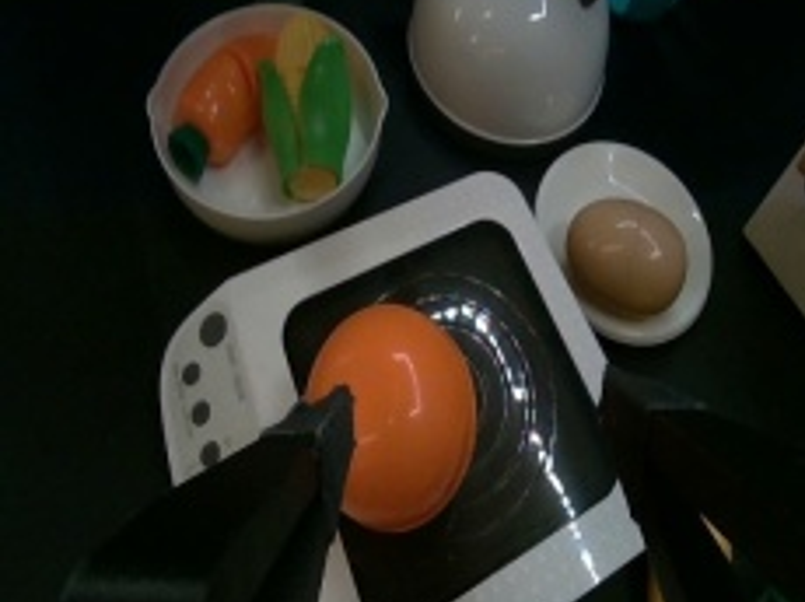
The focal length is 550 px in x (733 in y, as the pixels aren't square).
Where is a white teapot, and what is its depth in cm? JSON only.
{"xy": [519, 19], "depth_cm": 30.9}
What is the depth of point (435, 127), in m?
0.35
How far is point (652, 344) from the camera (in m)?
0.29
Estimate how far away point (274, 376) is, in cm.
23.9
